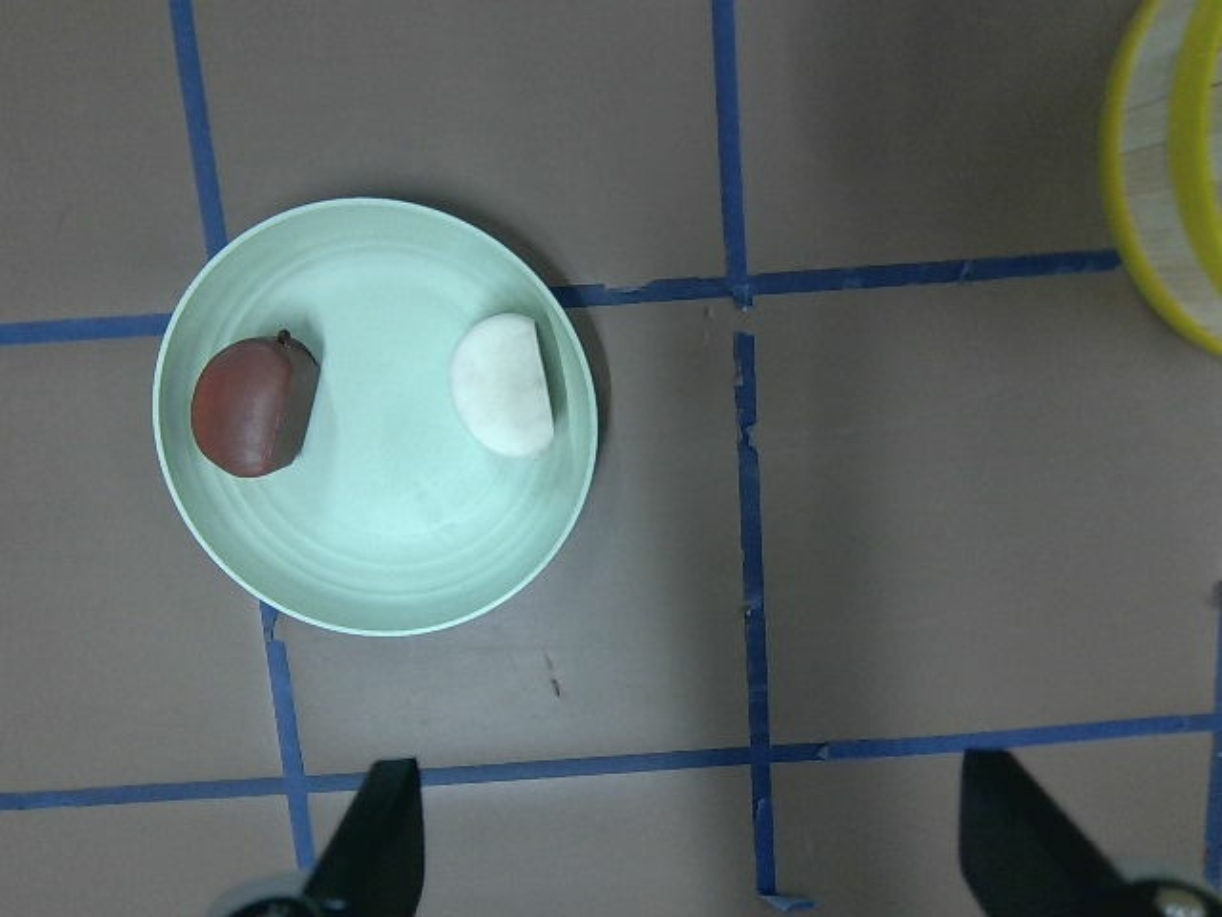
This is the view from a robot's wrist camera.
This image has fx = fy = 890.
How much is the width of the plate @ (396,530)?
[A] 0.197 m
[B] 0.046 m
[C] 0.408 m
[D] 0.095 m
A
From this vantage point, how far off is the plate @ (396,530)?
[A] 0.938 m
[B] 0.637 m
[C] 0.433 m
C
